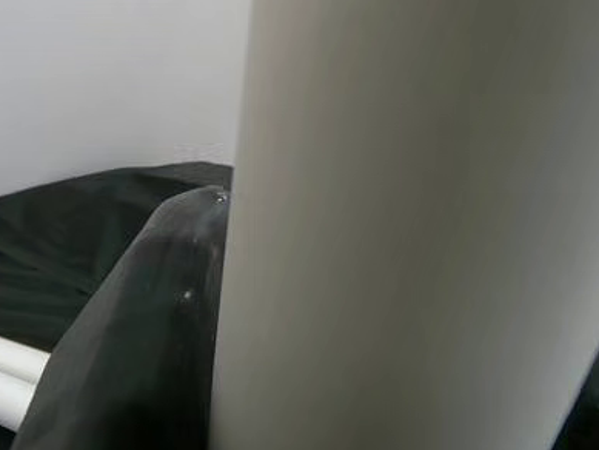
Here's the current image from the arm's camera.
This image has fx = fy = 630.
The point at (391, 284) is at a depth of 62 millimetres.
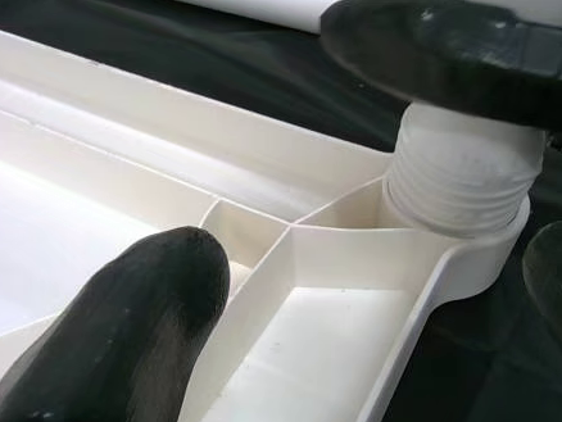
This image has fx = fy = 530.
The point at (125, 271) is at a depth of 77 millimetres.
